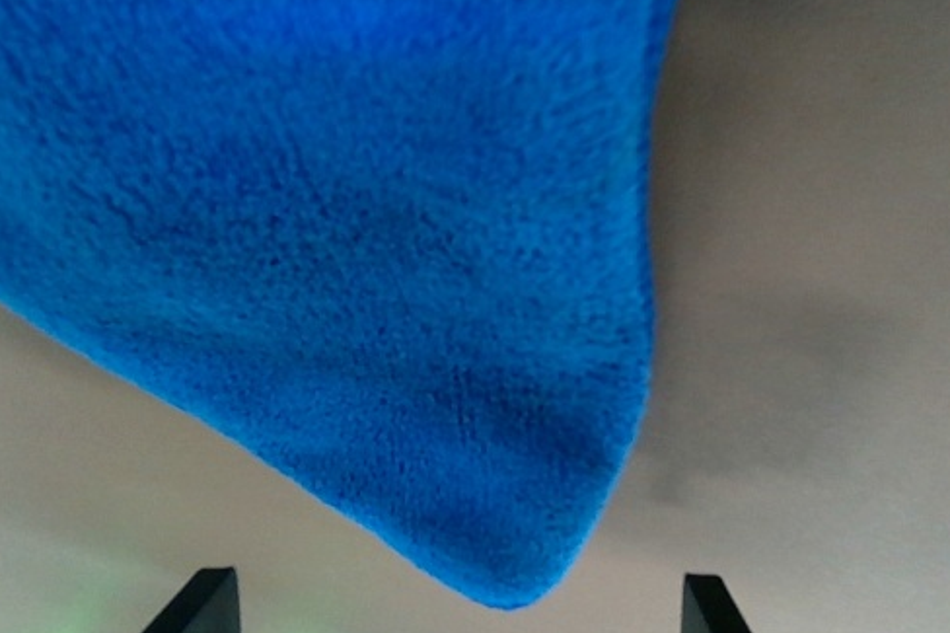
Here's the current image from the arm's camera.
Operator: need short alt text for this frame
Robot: Rounded corner of a blue fabric above a plain beige-grey surface, seen between two dark gripper fingertips.
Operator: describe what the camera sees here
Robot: A corner of a fuzzy blue cloth fills the upper left over a plain greyish-beige surface, with two dark gripper tips at the bottom edge.
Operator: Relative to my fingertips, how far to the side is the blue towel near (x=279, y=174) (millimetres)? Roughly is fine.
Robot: left 24 mm
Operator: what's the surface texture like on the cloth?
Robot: It looks soft and fuzzy, with a short, slightly mottled nap.
